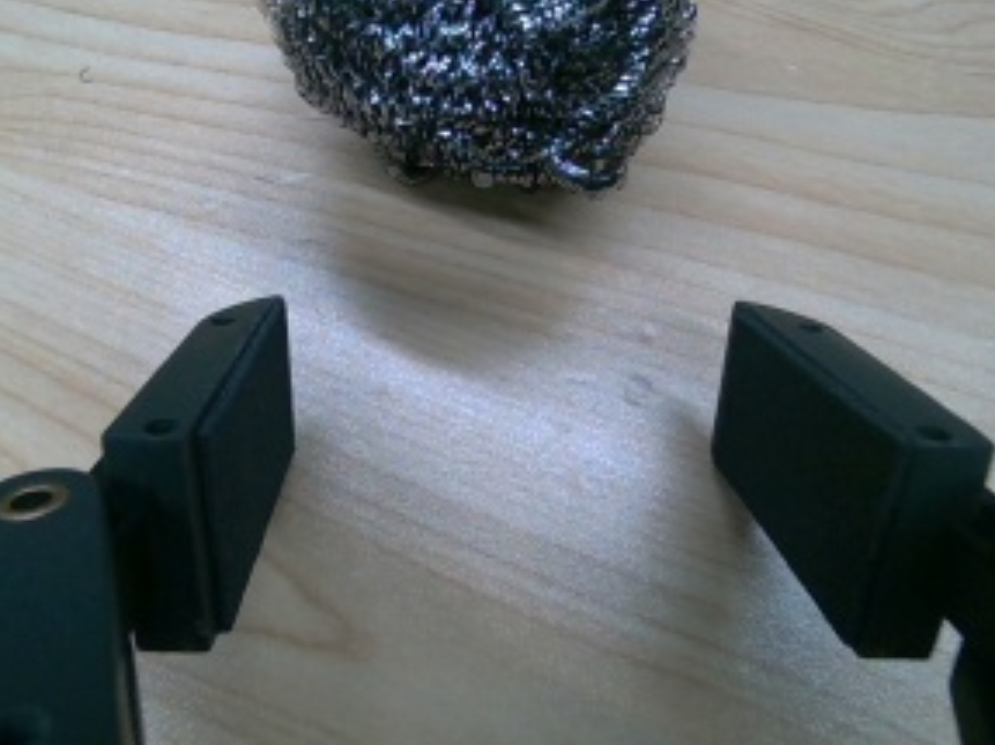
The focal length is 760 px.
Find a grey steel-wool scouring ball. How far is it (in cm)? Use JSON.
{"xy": [487, 32], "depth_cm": 7.5}
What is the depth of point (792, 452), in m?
0.078
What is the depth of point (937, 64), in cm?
14.6
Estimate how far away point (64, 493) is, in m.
0.064
